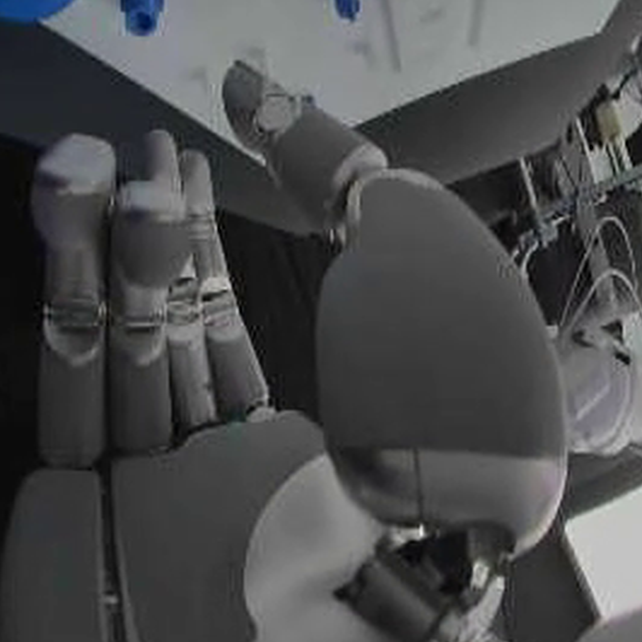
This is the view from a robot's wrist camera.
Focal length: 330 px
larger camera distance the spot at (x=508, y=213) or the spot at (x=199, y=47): spot at (x=508, y=213)
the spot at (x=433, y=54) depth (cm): 20.8
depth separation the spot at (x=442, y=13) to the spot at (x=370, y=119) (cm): 14.3
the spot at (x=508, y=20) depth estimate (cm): 18.1
